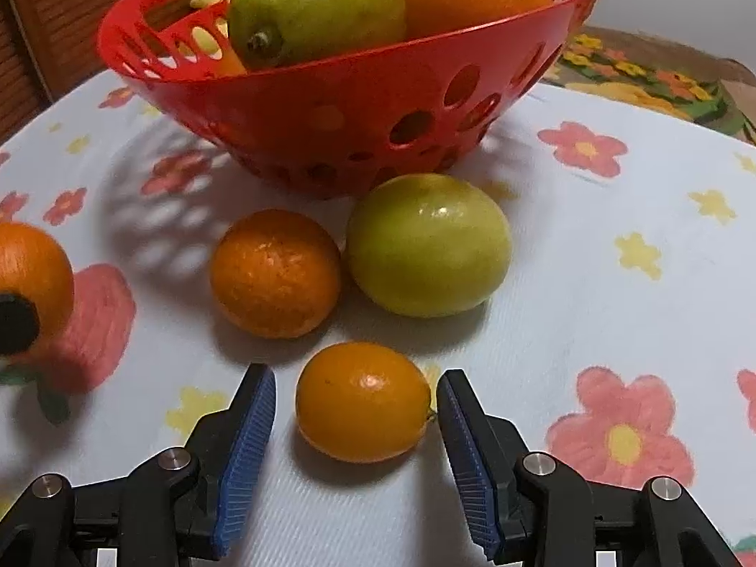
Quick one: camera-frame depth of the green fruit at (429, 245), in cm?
Looks like 13.0 cm.

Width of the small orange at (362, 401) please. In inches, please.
About 1.5 in, judging by the image.

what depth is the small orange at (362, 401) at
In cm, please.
It's 11.0 cm away.

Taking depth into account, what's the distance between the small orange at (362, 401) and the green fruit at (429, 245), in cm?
Estimated: 4.9 cm.

